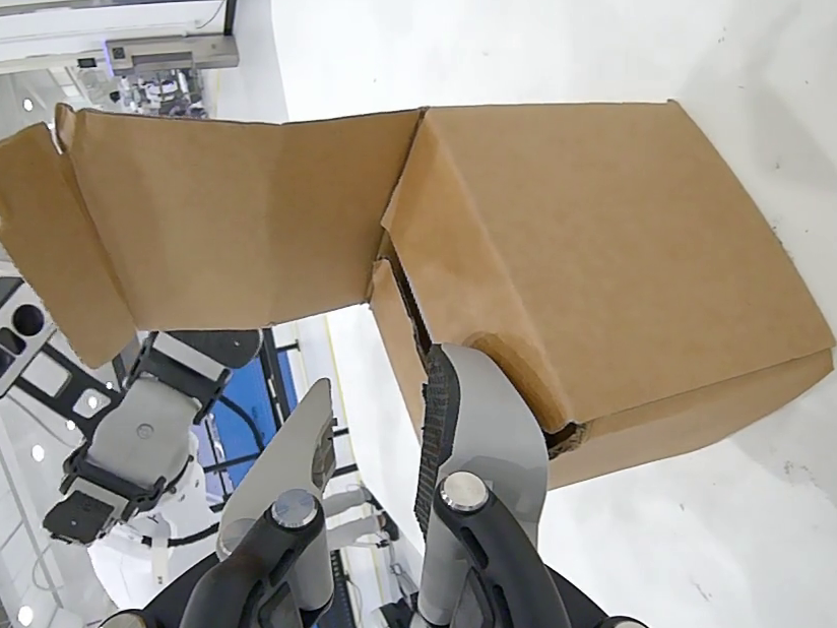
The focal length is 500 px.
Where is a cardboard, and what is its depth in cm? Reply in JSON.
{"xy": [595, 249], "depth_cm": 10.4}
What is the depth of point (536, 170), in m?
0.109
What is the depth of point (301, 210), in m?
0.131
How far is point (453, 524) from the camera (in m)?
0.082
